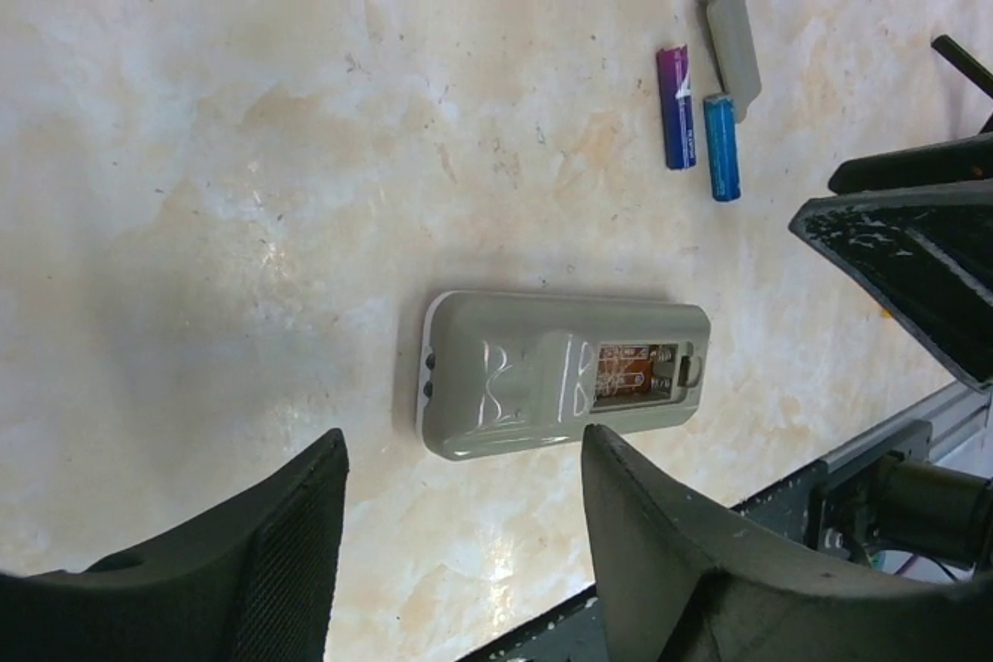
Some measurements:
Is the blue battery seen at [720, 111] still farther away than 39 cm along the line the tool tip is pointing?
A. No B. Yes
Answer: A
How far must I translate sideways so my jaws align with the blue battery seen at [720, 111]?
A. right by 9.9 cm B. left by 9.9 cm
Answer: A
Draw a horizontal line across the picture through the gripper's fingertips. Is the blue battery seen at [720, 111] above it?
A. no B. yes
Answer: B
